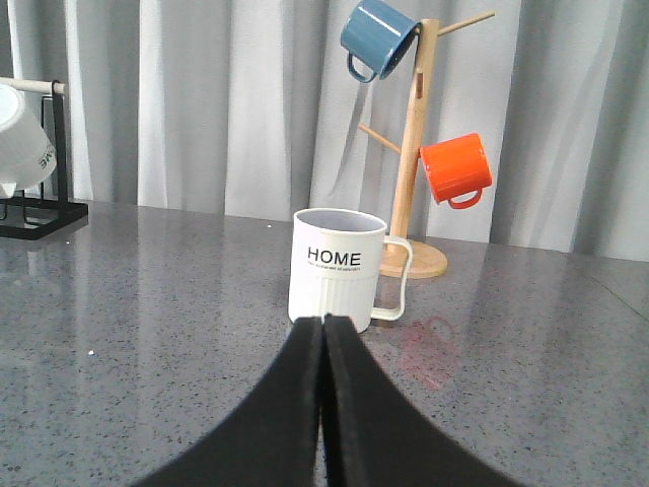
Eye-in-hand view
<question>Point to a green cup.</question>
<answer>I can't tell, because I don't see any green cup.</answer>
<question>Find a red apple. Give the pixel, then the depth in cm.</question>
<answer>I can't find the red apple in this picture.</answer>
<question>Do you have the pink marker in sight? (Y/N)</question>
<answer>N</answer>
<question>How far is the spot at 593,89 from me, looking through this camera?</question>
<answer>68.4 centimetres</answer>
<question>The cup at 335,263 is how far from the camera?</question>
<answer>40.7 centimetres</answer>
